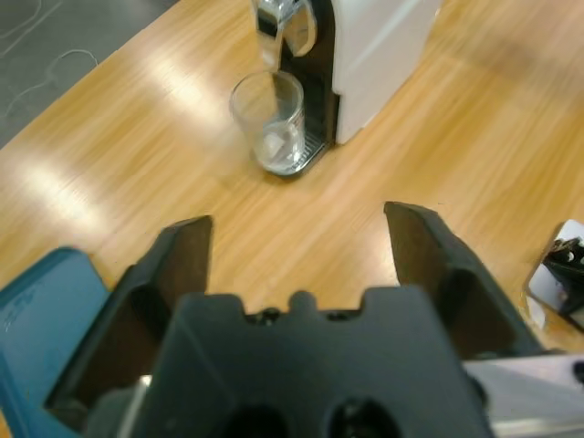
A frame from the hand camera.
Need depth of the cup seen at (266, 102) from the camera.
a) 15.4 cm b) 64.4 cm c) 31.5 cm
c)

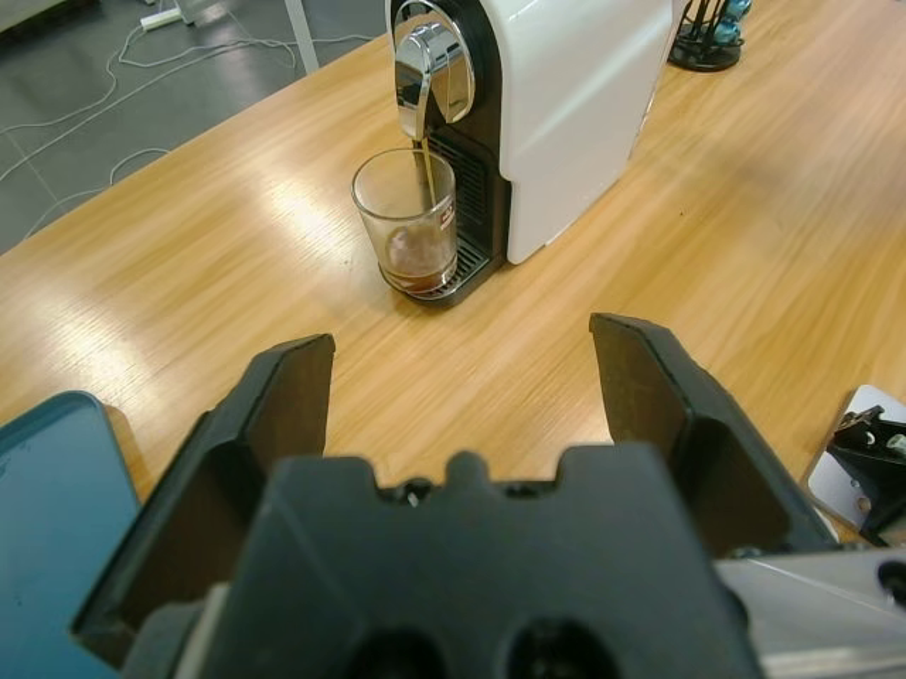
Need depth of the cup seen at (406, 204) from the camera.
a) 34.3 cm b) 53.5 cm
a)

